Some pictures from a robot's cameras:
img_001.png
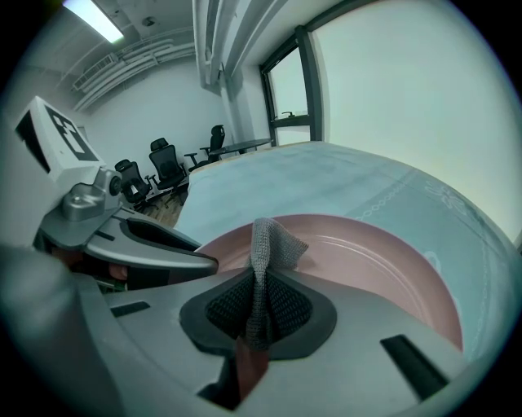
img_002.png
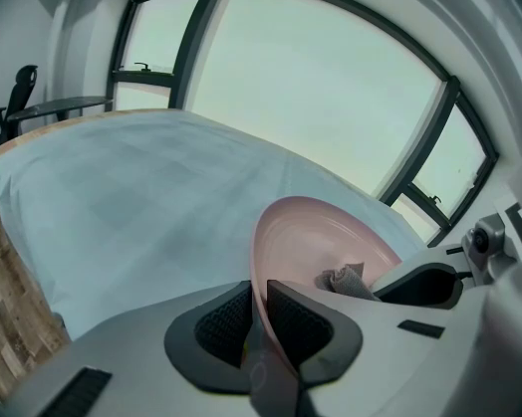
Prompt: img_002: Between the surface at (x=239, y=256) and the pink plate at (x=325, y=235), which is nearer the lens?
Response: surface at (x=239, y=256)

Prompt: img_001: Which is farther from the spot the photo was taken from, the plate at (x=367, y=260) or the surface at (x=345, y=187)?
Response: surface at (x=345, y=187)

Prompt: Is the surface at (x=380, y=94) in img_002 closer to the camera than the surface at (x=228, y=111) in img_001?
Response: yes

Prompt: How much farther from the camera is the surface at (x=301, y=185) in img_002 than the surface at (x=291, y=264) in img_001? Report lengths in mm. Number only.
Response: 224

